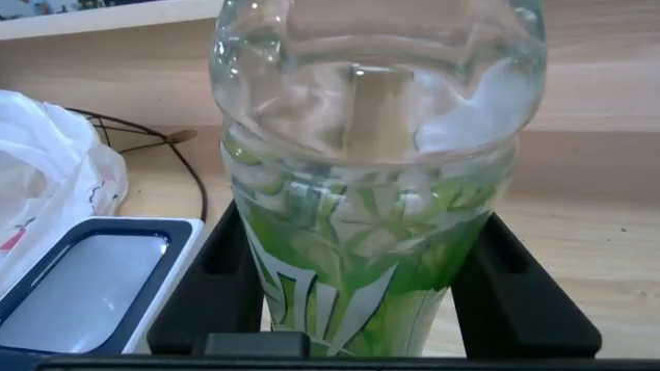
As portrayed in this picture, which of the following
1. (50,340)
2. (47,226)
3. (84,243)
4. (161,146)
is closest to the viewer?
(50,340)

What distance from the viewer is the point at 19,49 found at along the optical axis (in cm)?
53.8

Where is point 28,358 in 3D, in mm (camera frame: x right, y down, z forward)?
(-137, 79, 149)

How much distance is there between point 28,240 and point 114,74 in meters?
0.362

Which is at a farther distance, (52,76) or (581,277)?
(52,76)

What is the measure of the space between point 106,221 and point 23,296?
0.054 meters

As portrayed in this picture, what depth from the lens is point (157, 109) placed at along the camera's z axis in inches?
21.10

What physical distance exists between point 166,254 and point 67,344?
0.059m

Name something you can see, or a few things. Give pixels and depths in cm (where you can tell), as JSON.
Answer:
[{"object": "scanner", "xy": [81, 285], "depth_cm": 18.1}, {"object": "bottle", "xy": [362, 155]}]

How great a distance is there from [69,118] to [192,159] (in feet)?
0.449

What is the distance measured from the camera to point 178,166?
429 millimetres

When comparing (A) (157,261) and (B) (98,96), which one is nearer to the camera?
(A) (157,261)

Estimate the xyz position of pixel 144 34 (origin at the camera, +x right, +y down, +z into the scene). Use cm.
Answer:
(-26.4, -21.5, 46.8)

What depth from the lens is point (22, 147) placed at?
35.9 cm

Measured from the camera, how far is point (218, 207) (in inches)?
13.80

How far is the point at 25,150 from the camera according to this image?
359 mm

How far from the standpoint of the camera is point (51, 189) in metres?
0.377

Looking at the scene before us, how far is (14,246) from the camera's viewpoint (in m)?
0.241
